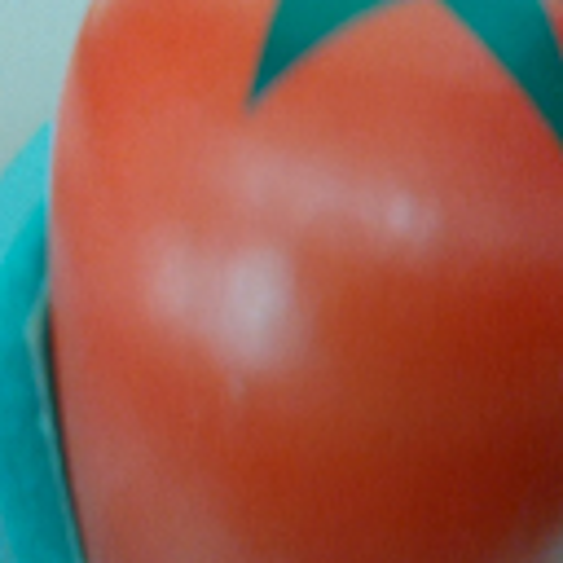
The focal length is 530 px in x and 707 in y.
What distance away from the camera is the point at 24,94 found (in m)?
0.180

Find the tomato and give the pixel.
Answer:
(288, 310)

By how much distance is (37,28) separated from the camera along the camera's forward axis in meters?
0.177
